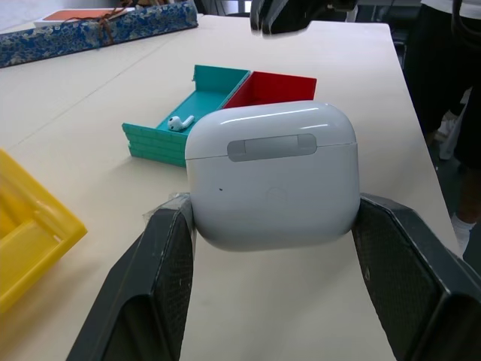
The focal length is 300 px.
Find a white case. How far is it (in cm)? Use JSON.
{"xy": [273, 173], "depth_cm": 8.6}
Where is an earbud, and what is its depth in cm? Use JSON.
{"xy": [176, 124], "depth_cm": 30.0}
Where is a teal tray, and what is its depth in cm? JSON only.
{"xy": [161, 144], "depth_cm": 26.1}
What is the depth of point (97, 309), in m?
0.058
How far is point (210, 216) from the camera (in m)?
0.090
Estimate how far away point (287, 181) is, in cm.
8.6
